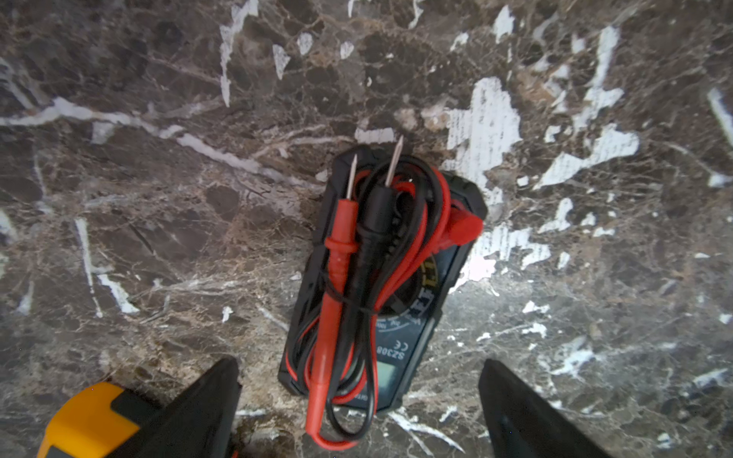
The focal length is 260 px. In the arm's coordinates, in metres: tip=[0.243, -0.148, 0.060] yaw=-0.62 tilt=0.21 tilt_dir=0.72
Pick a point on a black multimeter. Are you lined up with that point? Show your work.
Black multimeter: pixel (410, 312)
Going straight down, the gripper lands at: (357, 361)
Gap right in the picture ≈ 0.025 m
Gap up in the picture ≈ 0.010 m
Picture right, in the arm's axes = (cos(yaw), sin(yaw)) = (cos(-0.62), sin(-0.62)) = (0.814, -0.581)
Picture up, in the arm's axes = (-sin(yaw), cos(yaw)) = (0.581, 0.814)
Move = gap right * picture right + gap up * picture up = 0.025 * (0.814, -0.581) + 0.010 * (0.581, 0.814) = (0.026, -0.006) m
Target = tip + move = (0.243, -0.148) + (0.026, -0.006) = (0.269, -0.154) m
Distance to move = sqrt(0.026^2 + (-0.006)^2) = 0.027 m
Lined up (within 0.02 m)? 0.027 >= 0.02, so no
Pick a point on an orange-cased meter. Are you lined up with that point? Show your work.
Orange-cased meter: pixel (103, 415)
Going straight down, the gripper lands at: (357, 361)
Gap right in the picture ≈ -0.141 m
Gap up in the picture ≈ -0.059 m
Picture right, in the arm's axes = (cos(yaw), sin(yaw)) = (cos(-0.62), sin(-0.62)) = (0.814, -0.581)
Picture up, in the arm's axes = (-sin(yaw), cos(yaw)) = (0.581, 0.814)
Move = gap right * picture right + gap up * picture up = -0.141 * (0.814, -0.581) + (-0.059) * (0.581, 0.814) = (-0.149, 0.034) m
Target = tip + move = (0.243, -0.148) + (-0.149, 0.034) = (0.094, -0.114) m
Distance to move = sqrt((-0.149)^2 + 0.034^2) = 0.153 m
Lined up (within 0.02 m)? 0.153 >= 0.02, so no
